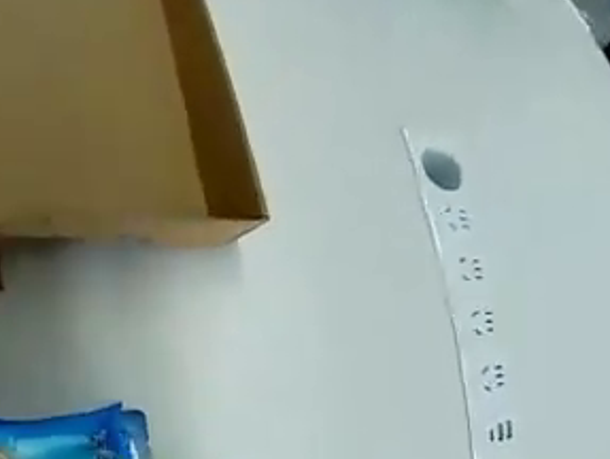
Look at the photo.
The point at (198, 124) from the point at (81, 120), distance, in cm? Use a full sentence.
The distance separating the point at (198, 124) and the point at (81, 120) is roughly 8.2 cm.

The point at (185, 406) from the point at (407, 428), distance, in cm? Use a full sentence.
The distance separating the point at (185, 406) and the point at (407, 428) is roughly 14.5 cm.

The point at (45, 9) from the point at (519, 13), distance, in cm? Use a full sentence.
The distance separating the point at (45, 9) and the point at (519, 13) is roughly 67.1 cm.

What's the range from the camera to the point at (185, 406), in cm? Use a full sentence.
The photo places the point at (185, 406) at a depth of 22.9 cm.

